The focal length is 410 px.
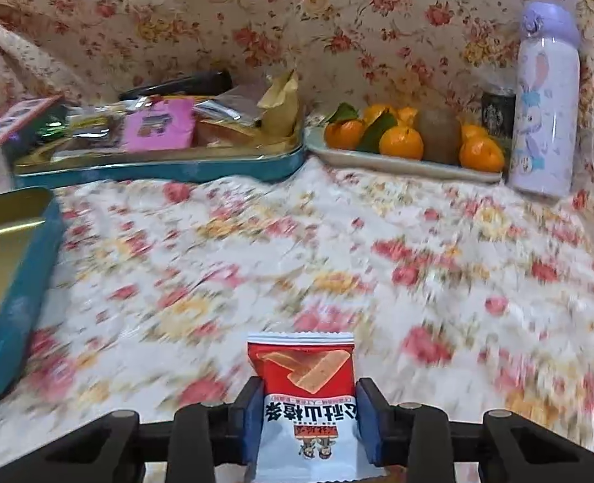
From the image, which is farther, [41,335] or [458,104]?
[458,104]

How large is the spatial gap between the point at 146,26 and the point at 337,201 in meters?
0.33

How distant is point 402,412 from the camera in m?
0.09

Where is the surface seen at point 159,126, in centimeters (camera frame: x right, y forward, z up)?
(-12.8, 36.1, 10.9)

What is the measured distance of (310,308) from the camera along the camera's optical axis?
0.704 ft

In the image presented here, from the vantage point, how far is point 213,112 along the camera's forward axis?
14.83 inches

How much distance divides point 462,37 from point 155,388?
1.411 feet

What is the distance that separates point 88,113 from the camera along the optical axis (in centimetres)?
41.2

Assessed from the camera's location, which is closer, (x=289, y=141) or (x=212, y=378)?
(x=212, y=378)

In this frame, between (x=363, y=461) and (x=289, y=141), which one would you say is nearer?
(x=363, y=461)

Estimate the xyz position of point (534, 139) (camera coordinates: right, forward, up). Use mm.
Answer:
(213, 321, 99)

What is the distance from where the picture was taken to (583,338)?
7.26 inches

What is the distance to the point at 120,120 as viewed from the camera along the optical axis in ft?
1.19

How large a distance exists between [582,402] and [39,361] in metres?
0.28

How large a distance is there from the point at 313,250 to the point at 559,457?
0.679 ft

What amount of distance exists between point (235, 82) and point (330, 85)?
0.12m

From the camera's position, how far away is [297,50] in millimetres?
442

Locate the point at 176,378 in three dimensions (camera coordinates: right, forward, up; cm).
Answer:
(-5.6, 17.6, -6.1)

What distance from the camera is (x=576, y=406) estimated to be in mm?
150

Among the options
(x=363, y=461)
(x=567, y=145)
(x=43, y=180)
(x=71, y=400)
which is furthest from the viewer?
(x=43, y=180)

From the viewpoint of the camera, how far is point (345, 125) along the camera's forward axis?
372 mm

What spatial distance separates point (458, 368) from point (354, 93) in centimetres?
37.5

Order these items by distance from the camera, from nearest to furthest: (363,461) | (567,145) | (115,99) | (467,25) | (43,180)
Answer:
1. (363,461)
2. (567,145)
3. (43,180)
4. (467,25)
5. (115,99)
